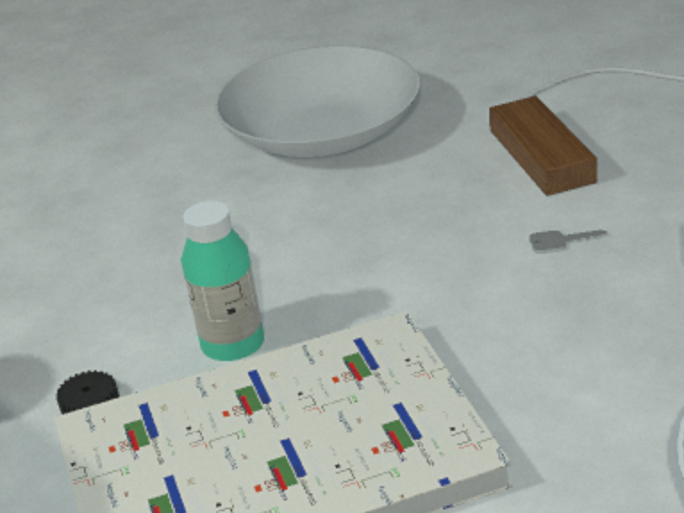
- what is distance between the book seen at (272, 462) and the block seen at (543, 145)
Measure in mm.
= 390
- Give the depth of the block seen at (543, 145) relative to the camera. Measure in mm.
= 1023
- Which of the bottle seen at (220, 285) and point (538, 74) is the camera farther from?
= point (538, 74)
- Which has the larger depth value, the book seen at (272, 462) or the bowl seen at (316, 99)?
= bowl
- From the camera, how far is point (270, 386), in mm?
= 821
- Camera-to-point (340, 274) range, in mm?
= 951
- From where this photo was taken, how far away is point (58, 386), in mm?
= 878
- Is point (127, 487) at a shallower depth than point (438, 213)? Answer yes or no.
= yes
